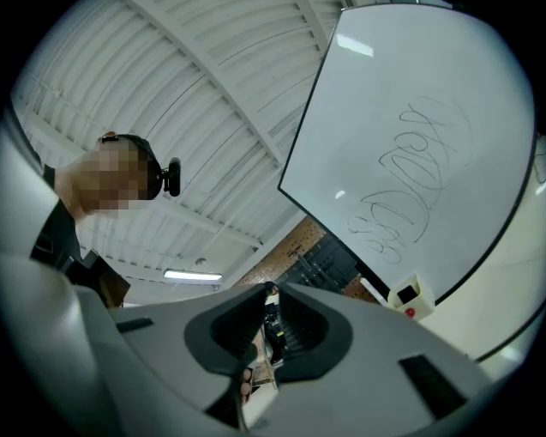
depth to the point at (300, 247) - 2.63 m
farthest of the point at (291, 173) and the point at (296, 241) - the point at (296, 241)
the point at (195, 294) depth value - 2.79 m
the point at (281, 211) or the point at (345, 273) farther away - the point at (281, 211)
the point at (176, 297) camera range - 2.31 m
